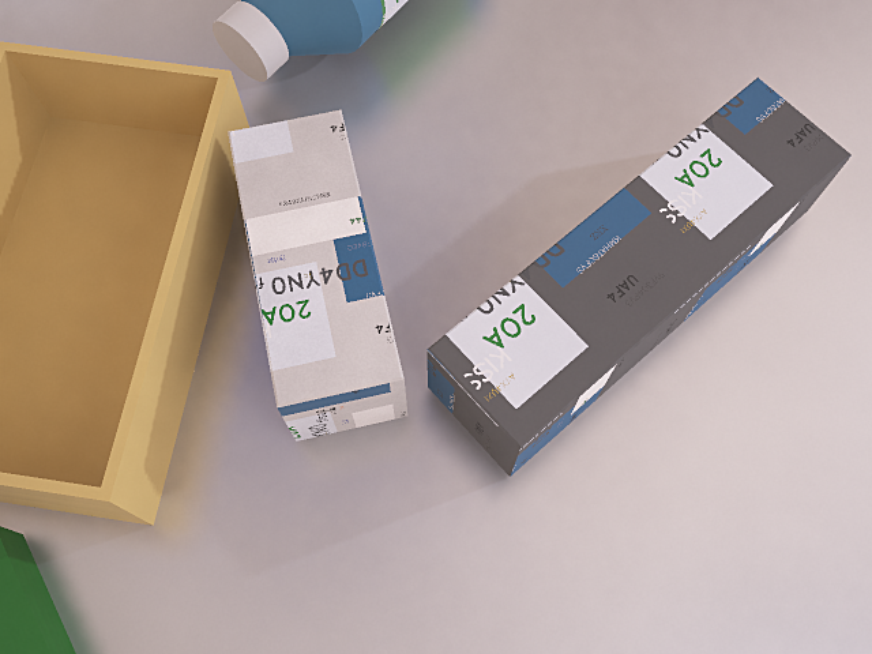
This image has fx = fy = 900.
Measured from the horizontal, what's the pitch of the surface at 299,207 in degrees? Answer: 0
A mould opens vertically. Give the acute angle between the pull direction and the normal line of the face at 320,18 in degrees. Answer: 70
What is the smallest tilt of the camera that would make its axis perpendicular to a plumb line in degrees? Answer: 69
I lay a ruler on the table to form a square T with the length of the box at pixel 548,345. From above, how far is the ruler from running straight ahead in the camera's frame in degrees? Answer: 41
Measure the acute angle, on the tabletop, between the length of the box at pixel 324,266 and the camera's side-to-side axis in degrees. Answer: 77
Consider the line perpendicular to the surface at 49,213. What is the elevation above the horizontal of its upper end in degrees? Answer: 90
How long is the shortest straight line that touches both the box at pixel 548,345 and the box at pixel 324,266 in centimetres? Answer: 1
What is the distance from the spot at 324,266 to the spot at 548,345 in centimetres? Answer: 8
